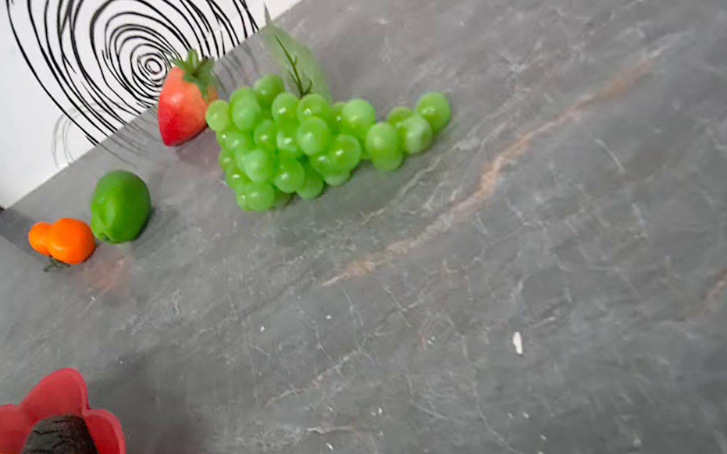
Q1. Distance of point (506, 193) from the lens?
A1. 10.3in

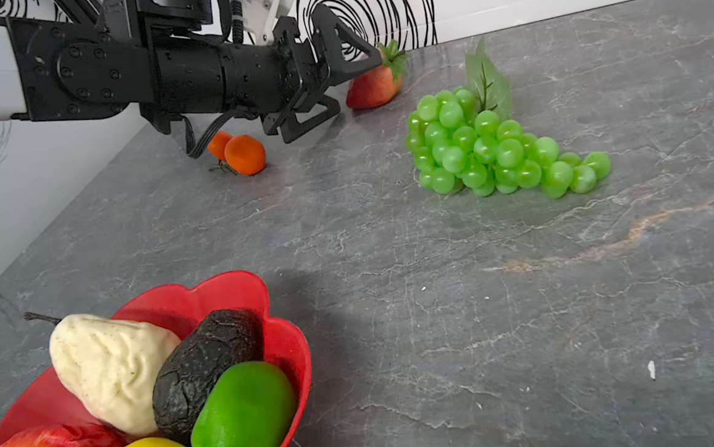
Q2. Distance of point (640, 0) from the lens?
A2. 15.7in

